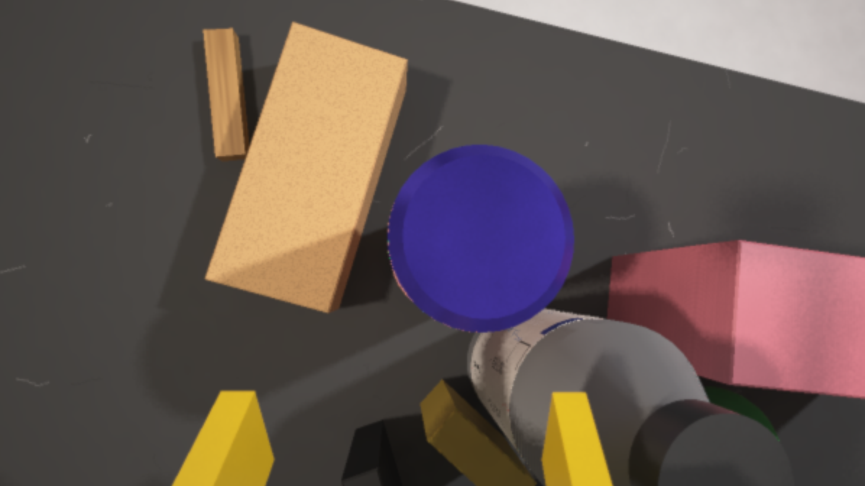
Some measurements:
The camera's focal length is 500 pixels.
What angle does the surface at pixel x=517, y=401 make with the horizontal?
89°.
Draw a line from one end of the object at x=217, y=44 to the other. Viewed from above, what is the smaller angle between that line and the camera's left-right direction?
83°.
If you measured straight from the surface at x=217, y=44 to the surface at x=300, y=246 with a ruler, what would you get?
11.9 centimetres.
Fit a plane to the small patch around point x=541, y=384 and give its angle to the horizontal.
64°.
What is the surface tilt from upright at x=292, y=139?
90°.
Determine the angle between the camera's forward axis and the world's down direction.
6°.
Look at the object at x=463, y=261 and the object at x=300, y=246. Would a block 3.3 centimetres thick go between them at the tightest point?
No.
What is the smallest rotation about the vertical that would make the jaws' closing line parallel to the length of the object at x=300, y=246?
75°.
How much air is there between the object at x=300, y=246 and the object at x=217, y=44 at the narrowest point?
1.1 centimetres.
